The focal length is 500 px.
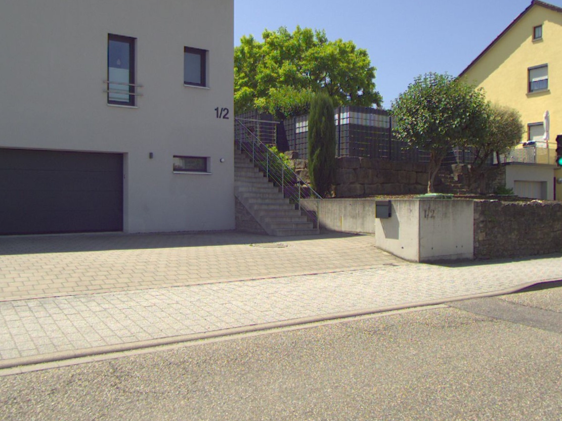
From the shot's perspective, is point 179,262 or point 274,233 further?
point 274,233

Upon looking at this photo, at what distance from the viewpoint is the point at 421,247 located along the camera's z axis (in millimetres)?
10925

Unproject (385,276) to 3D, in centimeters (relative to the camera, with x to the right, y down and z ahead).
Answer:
(175, 108, 876)

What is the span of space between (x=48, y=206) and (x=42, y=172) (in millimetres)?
877

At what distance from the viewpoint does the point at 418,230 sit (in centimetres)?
1090

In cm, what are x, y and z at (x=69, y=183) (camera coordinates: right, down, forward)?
(-567, -69, 1282)

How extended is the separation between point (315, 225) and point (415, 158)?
25.9 ft

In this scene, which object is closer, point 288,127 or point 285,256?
point 285,256

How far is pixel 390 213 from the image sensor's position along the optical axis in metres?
11.3

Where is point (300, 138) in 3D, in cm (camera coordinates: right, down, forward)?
(70, -270, 1951)

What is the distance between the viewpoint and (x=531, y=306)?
24.8 ft

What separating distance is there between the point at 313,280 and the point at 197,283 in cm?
194

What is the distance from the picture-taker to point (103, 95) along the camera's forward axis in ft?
41.9

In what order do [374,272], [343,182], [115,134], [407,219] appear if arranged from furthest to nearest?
[343,182], [115,134], [407,219], [374,272]

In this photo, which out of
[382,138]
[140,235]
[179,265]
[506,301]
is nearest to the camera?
[506,301]

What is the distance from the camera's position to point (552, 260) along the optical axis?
12.0m

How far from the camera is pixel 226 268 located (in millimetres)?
8594

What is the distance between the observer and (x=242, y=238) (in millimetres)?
11779

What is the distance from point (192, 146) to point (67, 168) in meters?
3.60

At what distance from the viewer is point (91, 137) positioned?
1265 cm

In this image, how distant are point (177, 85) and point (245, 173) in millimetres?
3468

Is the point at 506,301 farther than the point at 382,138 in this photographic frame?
No

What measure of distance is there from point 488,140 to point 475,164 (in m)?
1.09
